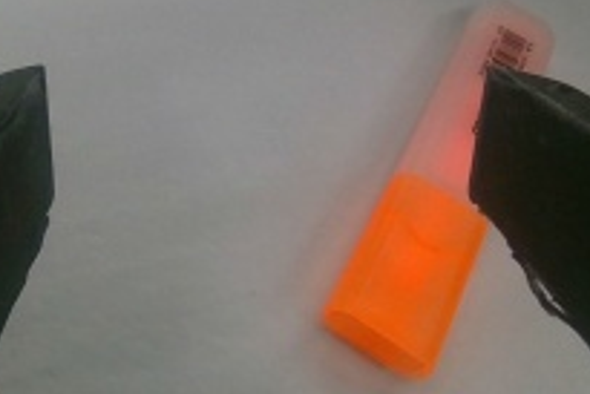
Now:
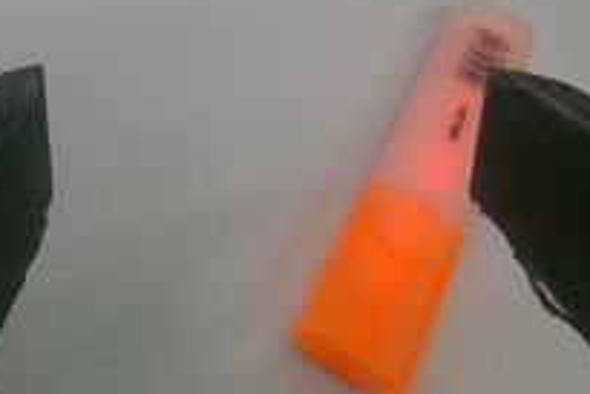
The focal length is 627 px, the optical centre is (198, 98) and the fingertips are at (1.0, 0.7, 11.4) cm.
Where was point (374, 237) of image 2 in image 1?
[400, 224]
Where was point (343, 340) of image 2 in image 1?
[372, 320]
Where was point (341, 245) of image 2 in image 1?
[368, 231]
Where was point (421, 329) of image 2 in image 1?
[446, 310]
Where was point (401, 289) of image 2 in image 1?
[427, 272]
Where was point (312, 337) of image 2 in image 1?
[341, 317]
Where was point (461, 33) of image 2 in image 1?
[485, 33]
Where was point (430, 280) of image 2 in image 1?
[454, 264]
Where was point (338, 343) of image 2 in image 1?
[366, 322]
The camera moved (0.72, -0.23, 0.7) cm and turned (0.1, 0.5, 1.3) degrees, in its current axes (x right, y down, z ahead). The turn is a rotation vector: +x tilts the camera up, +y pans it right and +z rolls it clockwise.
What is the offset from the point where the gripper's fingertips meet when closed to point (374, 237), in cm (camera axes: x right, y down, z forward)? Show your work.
In image 1: (400, 224)
Lens distortion: small
Without the rotation = (400, 224) rotated by (-0.1, -0.5, -1.3) degrees = (397, 220)
Shift in x = 397 - 374 = 23 px
Pixels from centre = 397 - 198 = 199 px
Depth = (focal length * move right - pixels from centre * move ahead) / shift = (627 * 0.72 - 199 * 0.7) / 23 = (451.44 - 139.3) / 23 = 312.14 / 23 = 13.6 cm
Right of the camera = (x - centre x) * depth / focal length = (374 - 198) * 13.6 / 627 = 3.8 cm
Down from the camera = (y - centre y) * depth / focal length = (237 - 98) * 13.6 / 627 = 3.0 cm
Offset = (right, down, depth) - fingertips = (3.8, 3.0, 13.6) - (1.0, 0.7, 11.4) = (2.8, 2.3, 2.2) cm
Between the fingers? no
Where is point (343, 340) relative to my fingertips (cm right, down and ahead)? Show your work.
In image 1: (372, 320)
Lens distortion: small
Without the rotation = (372, 320) rotated by (-0.1, -0.5, -1.3) degrees = (371, 317)
Shift in x = 371 - 343 = 28 px
Pixels from centre = 371 - 198 = 173 px
Depth = (focal length * move right - pixels from centre * move ahead) / shift = (627 * 0.72 - 173 * 0.7) / 28 = (451.44 - 121.1) / 28 = 330.34 / 28 = 11.8 cm
Right of the camera = (x - centre x) * depth / focal length = (343 - 198) * 11.8 / 627 = 2.7 cm
Down from the camera = (y - centre y) * depth / focal length = (340 - 98) * 11.8 / 627 = 4.6 cm
Offset = (right, down, depth) - fingertips = (2.7, 4.6, 11.8) - (1.0, 0.7, 11.4) = (1.7, 3.9, 0.4) cm
Between the fingers? no
